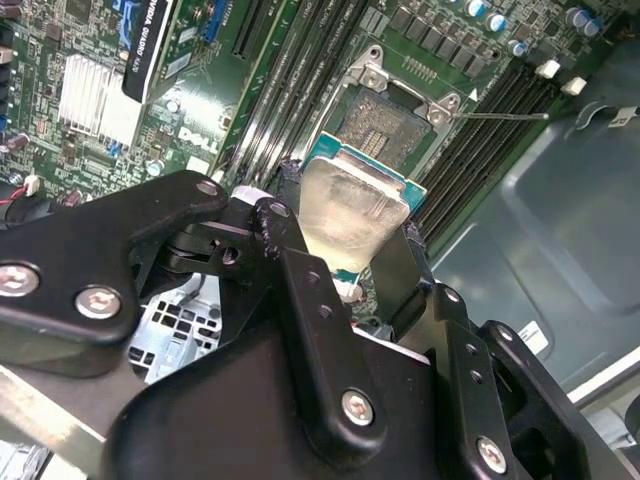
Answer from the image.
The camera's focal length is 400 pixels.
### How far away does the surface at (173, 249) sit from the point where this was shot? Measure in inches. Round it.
4in

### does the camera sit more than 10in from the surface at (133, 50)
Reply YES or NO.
NO

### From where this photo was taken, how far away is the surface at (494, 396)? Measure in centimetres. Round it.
8cm

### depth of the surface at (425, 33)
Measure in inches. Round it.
9in

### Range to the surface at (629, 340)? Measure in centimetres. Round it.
15cm

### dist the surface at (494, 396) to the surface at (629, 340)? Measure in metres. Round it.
0.11m

